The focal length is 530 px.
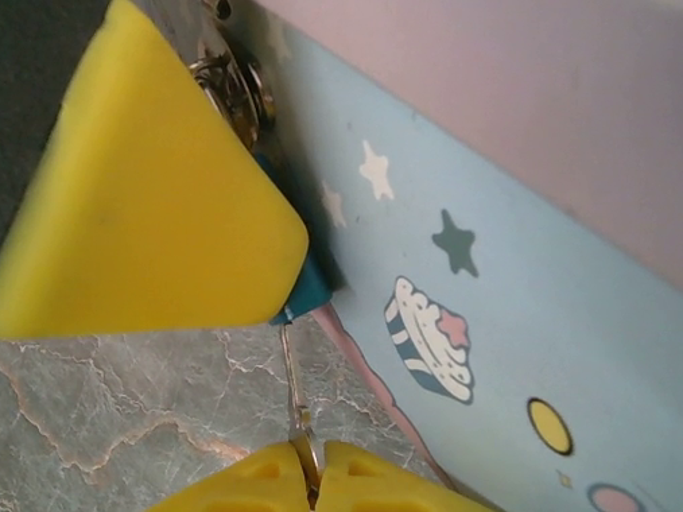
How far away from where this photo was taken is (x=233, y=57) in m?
0.078

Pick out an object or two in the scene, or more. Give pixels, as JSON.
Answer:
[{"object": "key", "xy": [294, 392]}]

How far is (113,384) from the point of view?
21.2cm

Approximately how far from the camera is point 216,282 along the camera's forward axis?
6.5 centimetres

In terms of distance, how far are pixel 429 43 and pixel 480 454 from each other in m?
0.052

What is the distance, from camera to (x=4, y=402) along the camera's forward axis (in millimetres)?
236

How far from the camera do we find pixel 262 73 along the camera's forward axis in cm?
7.4

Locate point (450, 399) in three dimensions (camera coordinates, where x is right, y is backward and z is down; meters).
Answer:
(0.014, -0.069, 0.019)

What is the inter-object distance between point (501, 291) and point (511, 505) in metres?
0.038

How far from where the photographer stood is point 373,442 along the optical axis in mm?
161

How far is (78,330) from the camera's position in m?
0.052

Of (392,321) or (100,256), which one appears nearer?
(100,256)

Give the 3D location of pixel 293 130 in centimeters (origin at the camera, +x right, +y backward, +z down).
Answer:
(-0.7, -7.4, -1.8)

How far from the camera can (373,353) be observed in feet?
0.275

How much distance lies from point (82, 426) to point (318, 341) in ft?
0.366

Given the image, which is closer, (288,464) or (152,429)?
(288,464)

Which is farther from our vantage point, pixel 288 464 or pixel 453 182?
pixel 288 464

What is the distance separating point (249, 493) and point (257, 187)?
42mm
